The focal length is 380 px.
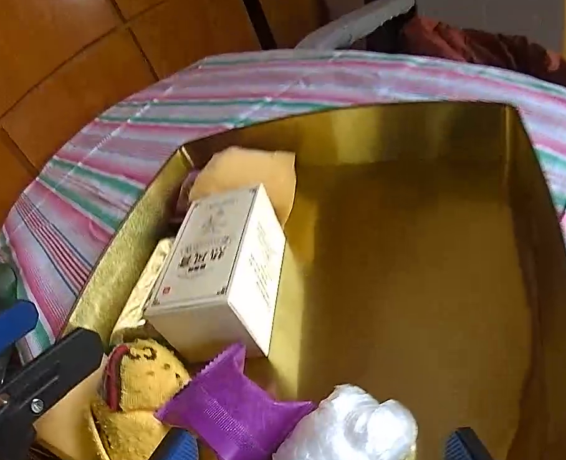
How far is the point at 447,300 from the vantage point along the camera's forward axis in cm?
18.9

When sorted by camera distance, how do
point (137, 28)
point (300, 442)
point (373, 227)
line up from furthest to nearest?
point (137, 28), point (373, 227), point (300, 442)

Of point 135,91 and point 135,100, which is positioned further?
point 135,91

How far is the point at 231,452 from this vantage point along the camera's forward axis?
13.6cm

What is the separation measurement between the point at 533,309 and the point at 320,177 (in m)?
0.186

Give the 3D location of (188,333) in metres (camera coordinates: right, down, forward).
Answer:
(-0.050, 0.052, 0.190)

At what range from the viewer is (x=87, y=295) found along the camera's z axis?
233 millimetres

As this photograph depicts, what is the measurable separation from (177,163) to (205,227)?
0.416 feet

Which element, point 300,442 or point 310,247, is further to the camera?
point 310,247

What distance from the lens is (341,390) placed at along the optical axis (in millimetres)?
137

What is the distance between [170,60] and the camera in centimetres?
93.5

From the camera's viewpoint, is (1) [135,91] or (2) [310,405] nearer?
(2) [310,405]

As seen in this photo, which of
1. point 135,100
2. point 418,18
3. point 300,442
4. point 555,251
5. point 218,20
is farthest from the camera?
point 218,20

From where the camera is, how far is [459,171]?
0.255 metres

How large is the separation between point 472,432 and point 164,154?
0.449 meters

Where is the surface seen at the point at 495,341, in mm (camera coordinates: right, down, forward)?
(105, 51, 163)

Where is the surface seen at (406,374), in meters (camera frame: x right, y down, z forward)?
(0.059, 0.068, 0.168)

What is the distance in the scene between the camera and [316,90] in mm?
434

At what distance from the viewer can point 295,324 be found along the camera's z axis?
21.2 cm

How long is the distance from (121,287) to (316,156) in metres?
0.179

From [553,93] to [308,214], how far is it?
28.9 cm

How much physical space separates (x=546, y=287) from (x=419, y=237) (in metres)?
0.088

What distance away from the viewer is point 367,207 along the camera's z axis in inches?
10.19
